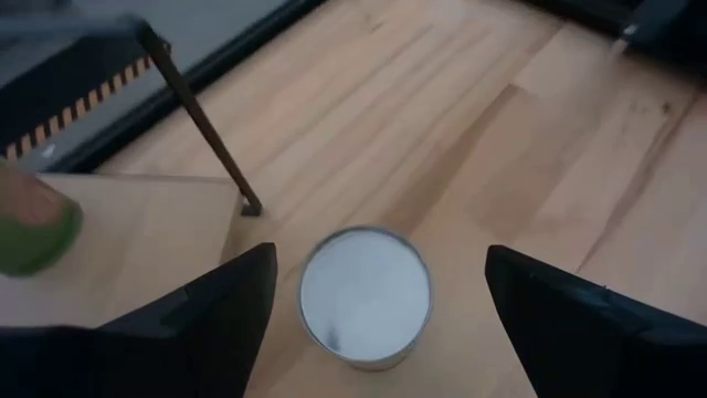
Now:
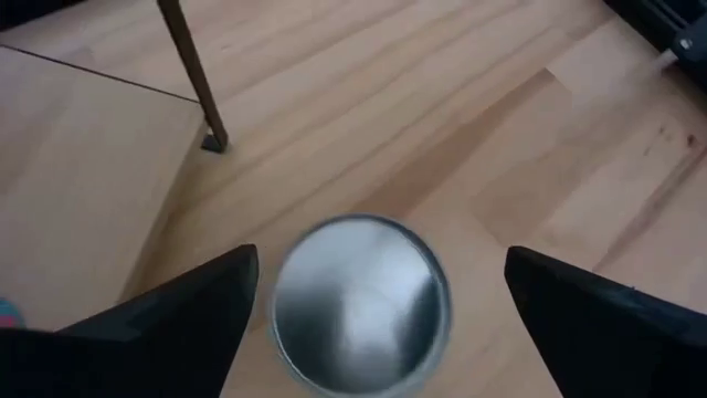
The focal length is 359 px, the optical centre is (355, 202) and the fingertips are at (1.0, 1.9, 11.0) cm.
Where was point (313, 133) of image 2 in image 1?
[325, 184]
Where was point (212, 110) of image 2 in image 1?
[244, 184]
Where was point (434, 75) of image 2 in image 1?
[414, 116]
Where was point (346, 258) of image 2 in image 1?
[352, 269]
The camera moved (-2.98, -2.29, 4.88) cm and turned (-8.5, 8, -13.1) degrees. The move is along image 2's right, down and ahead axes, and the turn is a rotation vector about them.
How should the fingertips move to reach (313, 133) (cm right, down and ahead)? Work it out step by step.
In image 1: (325, 184)
Lens distortion: small
Corrected for the turn = (325, 184) rotated by (8.5, -8, 13.1) degrees = (284, 117)
Parallax in x = 284 - 313 = -29 px
Pixels from centre = 284 - 355 = -71 px
Depth = (focal length × move right - pixels from centre × move ahead) / parallax = (359 × (-2.98) - (-71) × 4.88) / (-29) = (-1069.82 - (-346.48)) / (-29) = -723.34 / (-29) = 24.9 cm
Right of the camera = (x - centre x) × depth / focal length = (313 - 355) × 24.9 / 359 = -2.9 cm
Down from the camera = (y - centre y) × depth / focal length = (133 - 202) × 24.9 / 359 = -4.8 cm
From the fingertips = (right, down, depth) - fingertips = (-2.9, -4.8, 24.9) - (1.0, 1.9, 11.0) = (-3.9, -6.7, 13.9) cm
Is that point where the fingertips would close? no
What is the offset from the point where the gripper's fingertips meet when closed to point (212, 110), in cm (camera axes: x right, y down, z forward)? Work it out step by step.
In image 1: (244, 184)
Lens distortion: small
Corrected for the turn = (244, 184) rotated by (8.5, -8, 13.1) degrees = (197, 95)
Parallax in x = 197 - 212 = -15 px
Pixels from centre = 197 - 355 = -158 px
Depth = (focal length × move right - pixels from centre × move ahead) / parallax = (359 × (-2.98) - (-158) × 4.88) / (-15) = (-1069.82 - (-771.04)) / (-15) = -298.78 / (-15) = 19.9 cm
Right of the camera = (x - centre x) × depth / focal length = (212 - 355) × 19.9 / 359 = -7.9 cm
Down from the camera = (y - centre y) × depth / focal length = (110 - 202) × 19.9 / 359 = -5.1 cm
From the fingertips = (right, down, depth) - fingertips = (-7.9, -5.1, 19.9) - (1.0, 1.9, 11.0) = (-8.9, -7.0, 8.9) cm
Is that point where the fingertips would close? no
